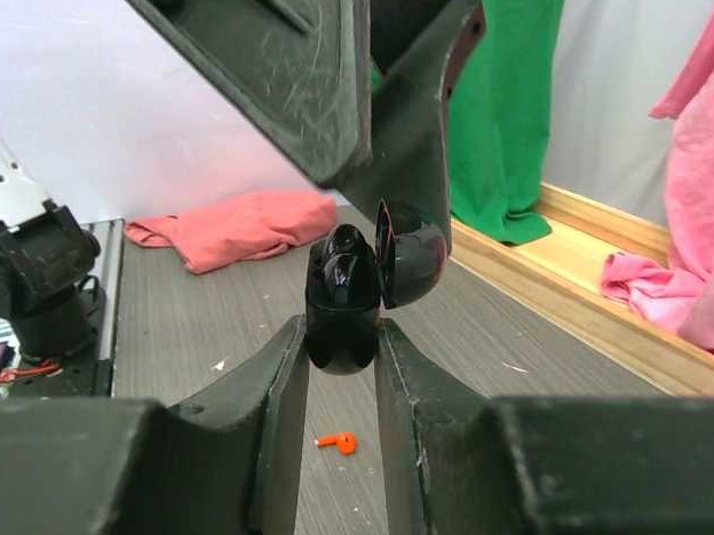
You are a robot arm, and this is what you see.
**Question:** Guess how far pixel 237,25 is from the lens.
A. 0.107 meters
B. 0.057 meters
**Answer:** A.

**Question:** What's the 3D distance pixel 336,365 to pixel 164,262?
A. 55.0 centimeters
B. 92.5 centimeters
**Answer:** A.

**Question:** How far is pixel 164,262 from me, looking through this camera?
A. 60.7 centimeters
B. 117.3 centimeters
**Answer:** A.

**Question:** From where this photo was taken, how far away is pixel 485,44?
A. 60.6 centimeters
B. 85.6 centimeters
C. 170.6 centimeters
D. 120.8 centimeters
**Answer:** A.

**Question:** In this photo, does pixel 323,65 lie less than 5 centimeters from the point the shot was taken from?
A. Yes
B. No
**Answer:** B.

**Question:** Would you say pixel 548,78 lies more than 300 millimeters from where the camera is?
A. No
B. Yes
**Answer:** B.

